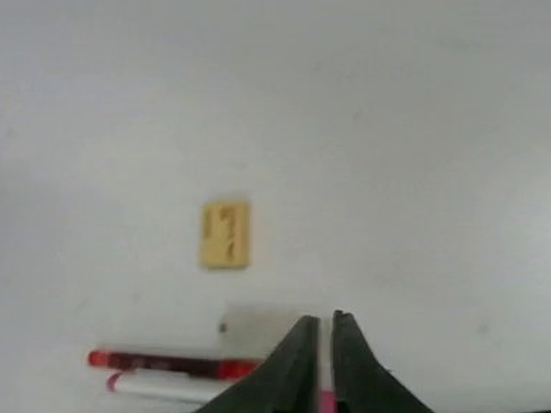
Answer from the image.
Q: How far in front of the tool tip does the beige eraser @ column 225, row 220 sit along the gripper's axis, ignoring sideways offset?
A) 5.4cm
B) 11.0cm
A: B
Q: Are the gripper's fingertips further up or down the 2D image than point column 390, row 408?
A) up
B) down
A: A
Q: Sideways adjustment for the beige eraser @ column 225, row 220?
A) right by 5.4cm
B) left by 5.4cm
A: B
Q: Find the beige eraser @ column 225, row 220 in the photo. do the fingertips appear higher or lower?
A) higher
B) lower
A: B
